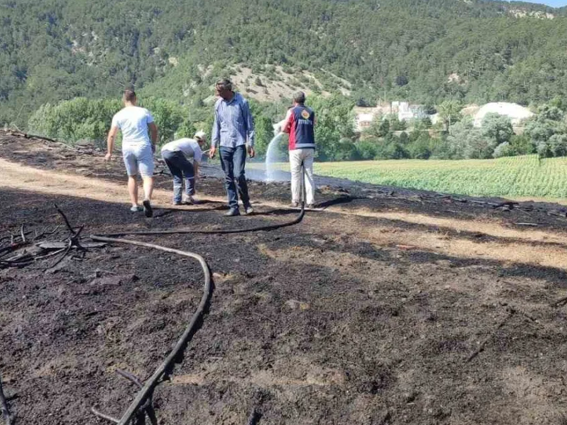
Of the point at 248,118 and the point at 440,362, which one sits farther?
the point at 248,118

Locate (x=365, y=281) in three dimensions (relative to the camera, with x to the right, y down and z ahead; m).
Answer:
(0.75, 0.64, 5.32)

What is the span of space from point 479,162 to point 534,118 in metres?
13.3

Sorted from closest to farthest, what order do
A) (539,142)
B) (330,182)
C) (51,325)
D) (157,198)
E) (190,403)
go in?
1. (190,403)
2. (51,325)
3. (157,198)
4. (330,182)
5. (539,142)

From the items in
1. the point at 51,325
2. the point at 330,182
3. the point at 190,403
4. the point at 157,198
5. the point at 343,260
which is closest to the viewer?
the point at 190,403

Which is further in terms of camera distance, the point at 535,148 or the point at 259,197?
the point at 535,148

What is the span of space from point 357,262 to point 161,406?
304cm

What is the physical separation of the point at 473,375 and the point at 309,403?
1.10m

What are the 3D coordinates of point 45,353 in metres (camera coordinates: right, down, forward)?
(-1.66, 0.98, 3.95)

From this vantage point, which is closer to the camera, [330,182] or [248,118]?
[248,118]

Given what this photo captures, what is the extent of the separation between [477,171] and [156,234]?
144 ft

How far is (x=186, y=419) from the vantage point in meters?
3.30

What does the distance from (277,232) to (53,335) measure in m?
3.47

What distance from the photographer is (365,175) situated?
47062mm

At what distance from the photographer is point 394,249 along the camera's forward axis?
6.55 m

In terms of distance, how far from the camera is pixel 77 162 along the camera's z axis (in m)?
15.6

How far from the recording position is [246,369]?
3765mm

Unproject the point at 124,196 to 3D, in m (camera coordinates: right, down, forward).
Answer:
(-2.97, -0.31, 10.66)

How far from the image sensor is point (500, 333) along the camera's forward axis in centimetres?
424

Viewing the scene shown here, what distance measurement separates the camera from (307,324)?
14.3 feet

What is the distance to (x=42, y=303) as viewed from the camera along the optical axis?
469 centimetres

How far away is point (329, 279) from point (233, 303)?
1.05 meters

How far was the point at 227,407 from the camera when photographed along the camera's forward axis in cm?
339
